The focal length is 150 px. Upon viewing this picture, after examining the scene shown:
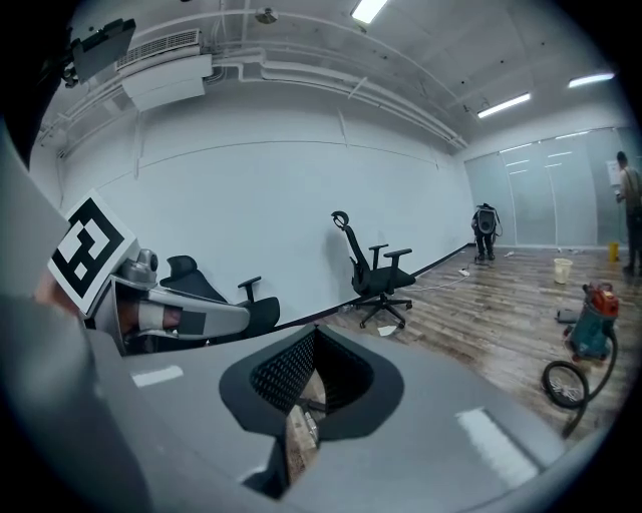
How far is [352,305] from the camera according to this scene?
6.060 feet

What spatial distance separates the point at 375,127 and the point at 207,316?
119.02 inches

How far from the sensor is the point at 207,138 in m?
1.200

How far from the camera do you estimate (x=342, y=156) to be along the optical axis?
180.0 cm

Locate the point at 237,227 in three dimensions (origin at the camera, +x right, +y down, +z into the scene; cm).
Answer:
(-80.6, -22.6, 139.2)

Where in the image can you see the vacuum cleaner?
(600, 319)

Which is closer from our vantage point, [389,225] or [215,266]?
[215,266]

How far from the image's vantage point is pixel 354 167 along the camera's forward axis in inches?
73.54

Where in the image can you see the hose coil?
(566, 386)

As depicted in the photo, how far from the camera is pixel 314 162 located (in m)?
1.666

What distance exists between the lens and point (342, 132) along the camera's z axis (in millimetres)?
1799

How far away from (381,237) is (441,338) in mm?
1217

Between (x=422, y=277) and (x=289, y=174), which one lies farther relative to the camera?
(x=422, y=277)

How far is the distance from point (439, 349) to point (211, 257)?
2123 mm

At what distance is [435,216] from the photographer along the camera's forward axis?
8.418ft

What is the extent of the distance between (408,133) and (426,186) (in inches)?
45.67

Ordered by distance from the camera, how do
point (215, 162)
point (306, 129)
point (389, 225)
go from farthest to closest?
point (389, 225) → point (306, 129) → point (215, 162)

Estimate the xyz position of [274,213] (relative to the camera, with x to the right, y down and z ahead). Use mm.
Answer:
(-462, -383, 1523)

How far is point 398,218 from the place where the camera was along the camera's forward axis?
2.159 metres
